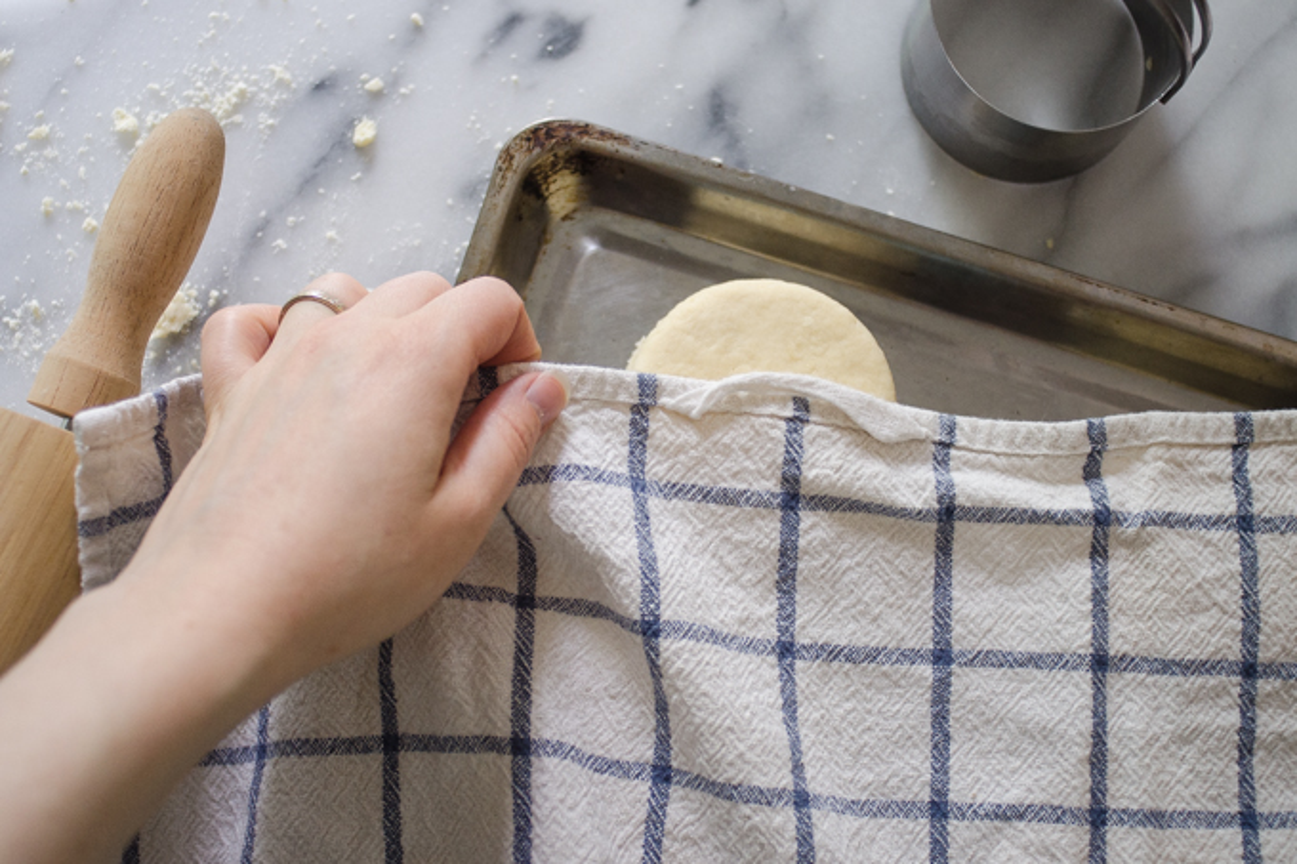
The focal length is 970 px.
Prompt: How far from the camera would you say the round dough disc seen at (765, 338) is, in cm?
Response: I'd say 29.3 centimeters.

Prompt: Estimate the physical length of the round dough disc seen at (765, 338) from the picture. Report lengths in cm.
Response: Around 7.3 centimeters long.

